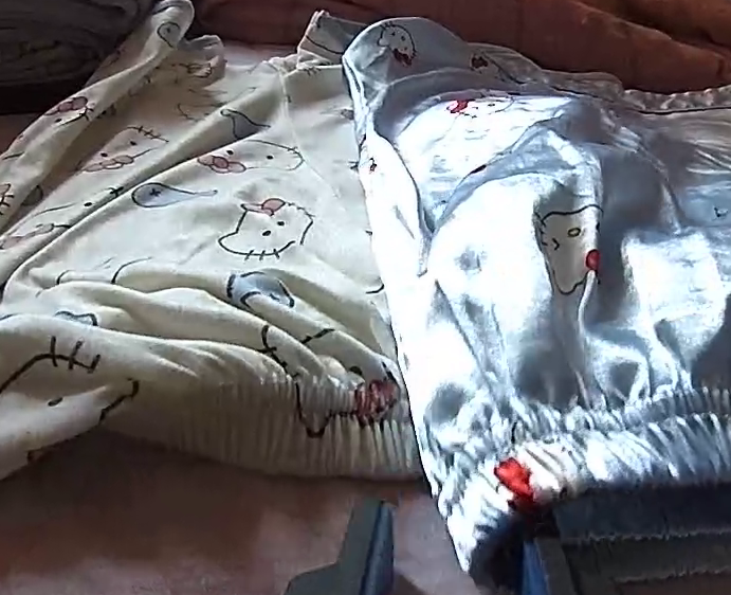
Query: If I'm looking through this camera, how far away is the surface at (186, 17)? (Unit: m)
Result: ~0.362 m
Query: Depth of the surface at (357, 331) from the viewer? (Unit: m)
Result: ~0.169 m
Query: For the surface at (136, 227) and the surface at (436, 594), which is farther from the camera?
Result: the surface at (136, 227)
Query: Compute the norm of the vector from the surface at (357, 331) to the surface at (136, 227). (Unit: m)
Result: ~0.102 m
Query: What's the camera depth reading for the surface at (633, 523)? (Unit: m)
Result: ~0.111 m
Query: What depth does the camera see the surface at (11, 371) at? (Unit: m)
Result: ~0.123 m
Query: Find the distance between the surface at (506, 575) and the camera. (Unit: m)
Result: ~0.112 m
